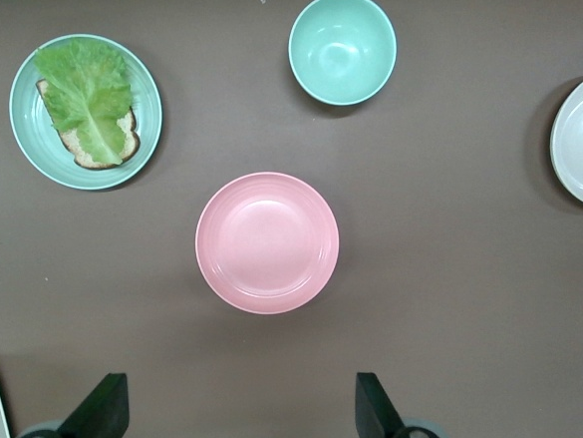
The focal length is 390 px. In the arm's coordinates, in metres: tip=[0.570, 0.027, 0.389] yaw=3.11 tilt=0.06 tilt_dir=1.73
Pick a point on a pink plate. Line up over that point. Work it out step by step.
Pink plate: pixel (267, 236)
Going straight down, the gripper lands at: (256, 238)
Gap right in the image ≈ 0.016 m
Gap up in the image ≈ 0.002 m
Image right, in the arm's axes = (cos(yaw), sin(yaw)) = (cos(3.11), sin(3.11)) = (-1.000, 0.032)
Image up, in the arm's axes = (-sin(yaw), cos(yaw)) = (-0.032, -1.000)
Move = gap right · image right + gap up · image up = 0.016 · (-1.000, 0.032) + 0.002 · (-0.032, -1.000) = (-0.016, -0.001) m
New position = tip + move = (0.570, 0.027) + (-0.016, -0.001) = (0.554, 0.026) m
Distance to move = √((-0.016)² + (-0.001)²) = 0.016 m
Lined up before the move (within 0.02 m)? 0.016 < 0.02, so yes
